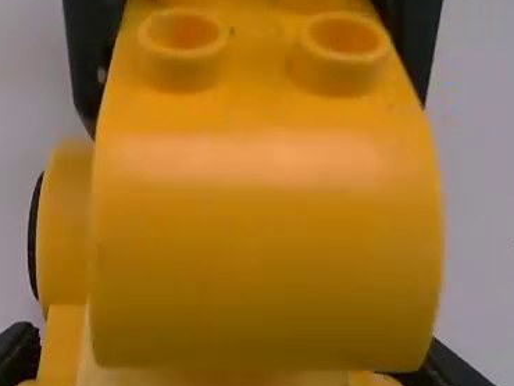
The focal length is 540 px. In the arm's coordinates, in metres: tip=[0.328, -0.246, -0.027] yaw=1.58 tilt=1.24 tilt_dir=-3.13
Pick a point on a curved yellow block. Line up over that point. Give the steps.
Curved yellow block: at (267, 249)
Where the gripper would land: (210, 350)
Offset right in the image: about 0.006 m
Offset up in the image: about -0.013 m, after correcting for the viewing angle (in raw pixels, the point is above the landing spot)
Image right, in the arm's axes = (cos(yaw), sin(yaw)) = (cos(1.58), sin(1.58)) = (-0.009, 1.000)
Image up, in the arm's axes = (-sin(yaw), cos(yaw)) = (-1.000, -0.009)
Move = offset right * image right + offset up * image up = 0.006 * (-0.009, 1.000) + (-0.013) * (-1.000, -0.009) = (0.013, 0.006) m
Target = tip + move = (0.328, -0.246) + (0.013, 0.006) = (0.341, -0.240) m
Distance to move = sqrt(0.013^2 + 0.006^2) = 0.014 m
Lined up to begin with (within 0.02 m)? 0.014 < 0.02, so yes
